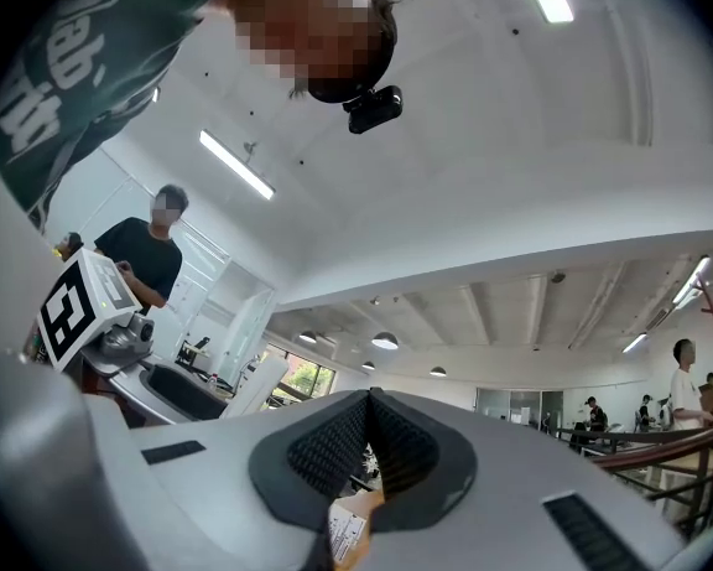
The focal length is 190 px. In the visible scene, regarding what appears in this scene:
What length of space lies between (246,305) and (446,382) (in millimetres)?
5369

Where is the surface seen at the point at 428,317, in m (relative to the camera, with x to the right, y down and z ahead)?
(1.665, 0.737, 4.075)

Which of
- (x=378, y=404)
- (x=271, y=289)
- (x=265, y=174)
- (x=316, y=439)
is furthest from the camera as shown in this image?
(x=271, y=289)

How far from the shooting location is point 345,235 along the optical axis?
2833 mm

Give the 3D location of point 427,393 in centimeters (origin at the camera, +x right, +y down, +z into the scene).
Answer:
(200.8, 307.1, 462.7)

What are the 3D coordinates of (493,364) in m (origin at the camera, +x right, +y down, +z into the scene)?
(3.547, 2.042, 3.914)

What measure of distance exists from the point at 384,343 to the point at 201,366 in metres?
3.957

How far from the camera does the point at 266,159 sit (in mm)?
2448

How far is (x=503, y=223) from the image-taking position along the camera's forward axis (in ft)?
3.750

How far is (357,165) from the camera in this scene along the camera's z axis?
2330 millimetres

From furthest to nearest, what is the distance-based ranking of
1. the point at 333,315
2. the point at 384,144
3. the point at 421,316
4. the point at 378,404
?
the point at 333,315
the point at 421,316
the point at 384,144
the point at 378,404

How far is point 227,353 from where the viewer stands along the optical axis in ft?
10.616

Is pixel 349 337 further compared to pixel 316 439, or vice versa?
pixel 349 337

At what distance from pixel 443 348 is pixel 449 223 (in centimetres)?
455.3

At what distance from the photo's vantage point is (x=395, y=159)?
2.115 meters

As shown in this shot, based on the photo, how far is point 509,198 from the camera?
1.215m

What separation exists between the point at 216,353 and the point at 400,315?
430.7cm

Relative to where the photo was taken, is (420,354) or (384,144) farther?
(420,354)

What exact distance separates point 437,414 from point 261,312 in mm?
3507

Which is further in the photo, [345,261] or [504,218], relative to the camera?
[345,261]

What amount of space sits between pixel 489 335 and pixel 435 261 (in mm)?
4001

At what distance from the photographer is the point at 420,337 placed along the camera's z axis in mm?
4918

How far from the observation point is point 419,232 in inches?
68.41
